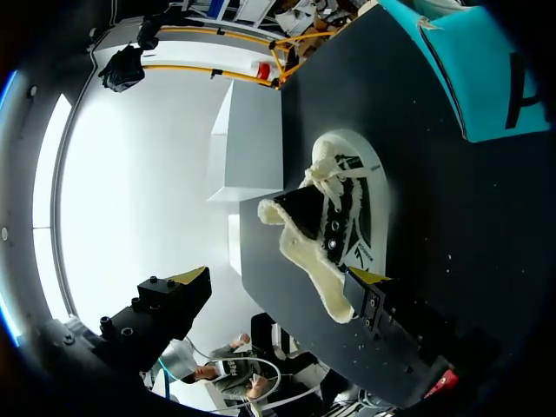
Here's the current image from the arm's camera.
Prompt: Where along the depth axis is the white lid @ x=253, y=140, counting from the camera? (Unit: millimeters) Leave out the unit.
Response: 403

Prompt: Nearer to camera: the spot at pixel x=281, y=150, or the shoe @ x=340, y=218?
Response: shoe @ x=340, y=218

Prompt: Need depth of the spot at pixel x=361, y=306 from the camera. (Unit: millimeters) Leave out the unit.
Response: 82

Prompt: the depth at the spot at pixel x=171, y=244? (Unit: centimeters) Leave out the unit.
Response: 130.0

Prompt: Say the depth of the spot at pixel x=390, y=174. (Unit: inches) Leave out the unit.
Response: 7.7

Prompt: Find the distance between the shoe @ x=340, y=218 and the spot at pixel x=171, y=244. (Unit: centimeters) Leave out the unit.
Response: 149.9

